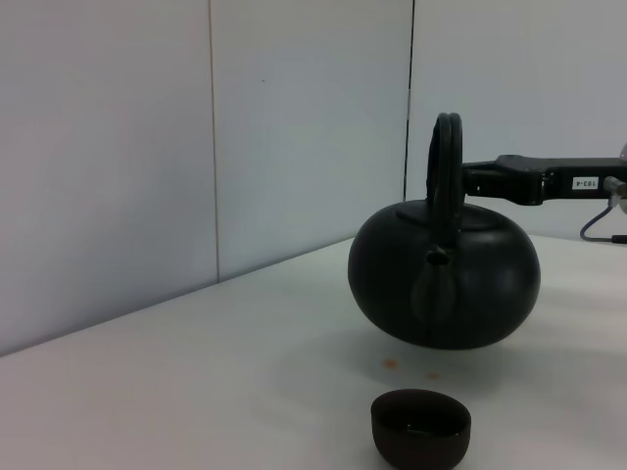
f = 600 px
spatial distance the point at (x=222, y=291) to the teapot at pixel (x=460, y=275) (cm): 31
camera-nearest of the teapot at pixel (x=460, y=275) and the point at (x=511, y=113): teapot at pixel (x=460, y=275)
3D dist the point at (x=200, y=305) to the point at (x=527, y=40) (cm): 57
